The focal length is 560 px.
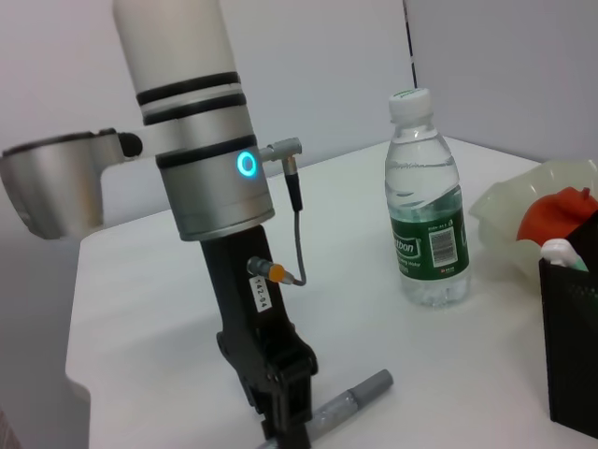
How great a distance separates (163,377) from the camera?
0.478m

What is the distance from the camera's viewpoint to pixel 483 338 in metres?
0.433

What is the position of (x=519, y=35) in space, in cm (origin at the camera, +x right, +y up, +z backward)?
(26.6, 23.6, -70.8)

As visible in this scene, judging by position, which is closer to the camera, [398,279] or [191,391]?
[191,391]

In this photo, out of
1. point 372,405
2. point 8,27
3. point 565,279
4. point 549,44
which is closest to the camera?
point 565,279

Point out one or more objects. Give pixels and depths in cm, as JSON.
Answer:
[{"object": "bottle", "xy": [425, 202], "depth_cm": 44.5}, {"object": "fruit plate", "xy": [501, 210], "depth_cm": 53.3}, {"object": "orange", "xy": [550, 216], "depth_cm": 47.9}, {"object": "grey art knife", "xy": [351, 398], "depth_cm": 38.2}]

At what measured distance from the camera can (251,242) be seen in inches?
12.62

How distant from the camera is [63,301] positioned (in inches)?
36.68

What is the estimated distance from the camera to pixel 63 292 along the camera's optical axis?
927mm

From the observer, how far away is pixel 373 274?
1.854ft

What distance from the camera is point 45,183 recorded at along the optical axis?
0.891 ft

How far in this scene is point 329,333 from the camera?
0.485m

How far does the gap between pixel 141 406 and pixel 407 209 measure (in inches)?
10.27

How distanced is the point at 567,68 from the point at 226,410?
1.739ft

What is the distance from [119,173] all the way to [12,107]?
0.174 meters

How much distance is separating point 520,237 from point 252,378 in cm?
27.9

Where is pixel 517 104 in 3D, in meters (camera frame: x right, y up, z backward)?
(0.282, 0.162, -0.760)

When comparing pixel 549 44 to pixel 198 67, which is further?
pixel 549 44
